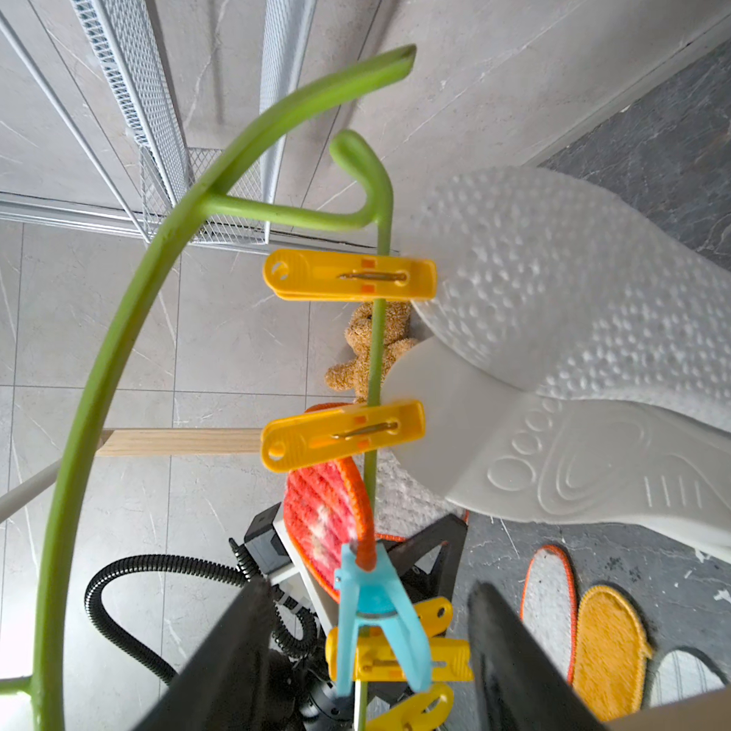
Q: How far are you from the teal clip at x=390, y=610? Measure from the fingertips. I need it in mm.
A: ~42 millimetres
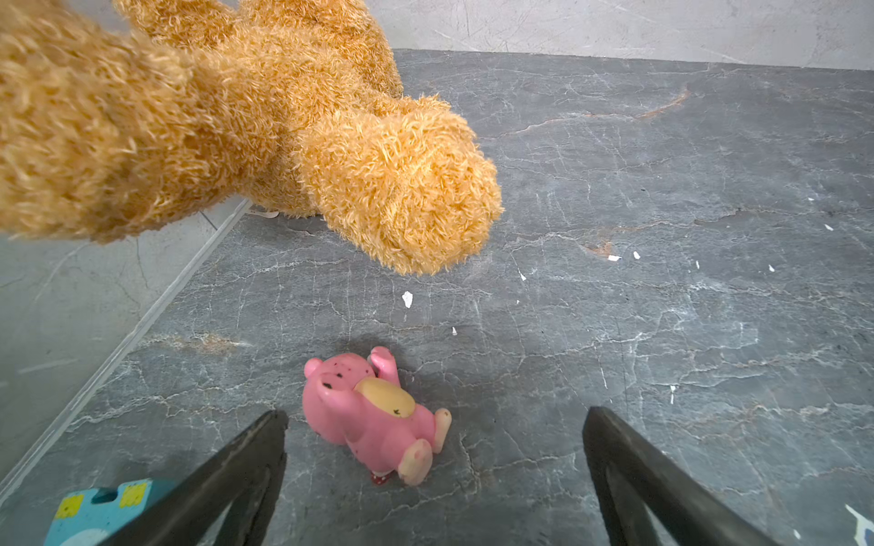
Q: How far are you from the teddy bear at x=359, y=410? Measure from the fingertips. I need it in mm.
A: ~36 millimetres
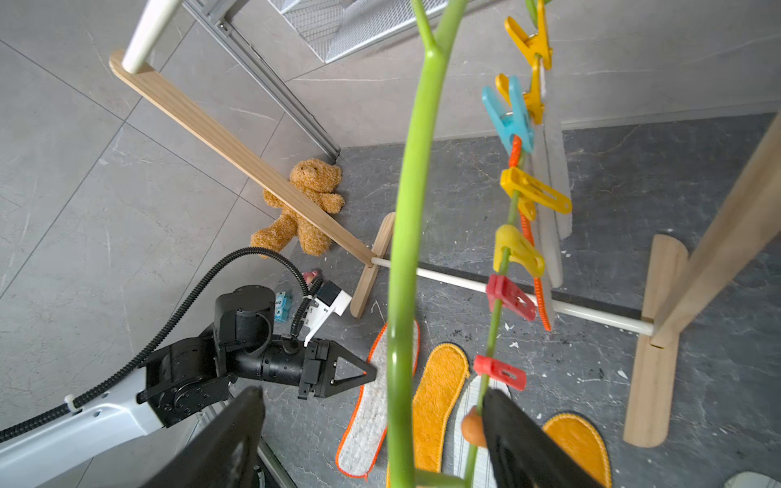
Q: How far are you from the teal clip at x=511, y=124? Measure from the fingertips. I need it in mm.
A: ~183 millimetres
